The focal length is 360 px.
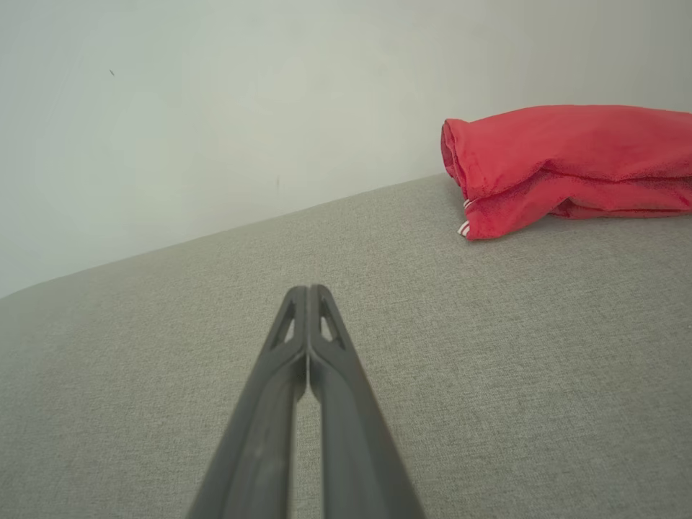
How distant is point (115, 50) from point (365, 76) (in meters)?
0.388

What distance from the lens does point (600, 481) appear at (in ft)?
0.527

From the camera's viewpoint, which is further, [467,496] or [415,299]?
[415,299]

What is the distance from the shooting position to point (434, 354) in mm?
227

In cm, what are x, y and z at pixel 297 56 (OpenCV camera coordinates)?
(-7.3, -30.7, 52.7)

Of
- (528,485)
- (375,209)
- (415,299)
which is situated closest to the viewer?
(528,485)

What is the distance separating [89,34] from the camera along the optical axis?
1.624 feet

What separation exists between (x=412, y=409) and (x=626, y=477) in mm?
97

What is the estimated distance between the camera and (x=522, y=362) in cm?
21.1

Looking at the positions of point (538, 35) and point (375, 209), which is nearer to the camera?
point (375, 209)

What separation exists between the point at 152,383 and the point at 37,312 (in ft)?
0.984

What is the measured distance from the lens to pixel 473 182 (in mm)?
299

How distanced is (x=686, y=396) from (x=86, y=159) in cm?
79.2

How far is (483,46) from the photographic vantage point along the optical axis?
53.2 cm

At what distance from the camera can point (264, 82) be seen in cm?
54.4

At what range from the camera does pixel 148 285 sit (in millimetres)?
389

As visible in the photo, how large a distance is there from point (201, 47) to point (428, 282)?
1.637ft

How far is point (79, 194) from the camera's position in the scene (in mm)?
624

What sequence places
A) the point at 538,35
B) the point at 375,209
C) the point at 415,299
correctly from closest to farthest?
the point at 415,299 < the point at 375,209 < the point at 538,35

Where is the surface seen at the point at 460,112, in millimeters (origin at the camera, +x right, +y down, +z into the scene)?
(183, -236, 578)

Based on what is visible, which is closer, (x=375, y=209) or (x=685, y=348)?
(x=685, y=348)

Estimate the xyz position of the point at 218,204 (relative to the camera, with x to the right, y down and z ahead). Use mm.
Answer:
(-238, -103, 646)

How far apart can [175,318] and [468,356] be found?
25.1 centimetres
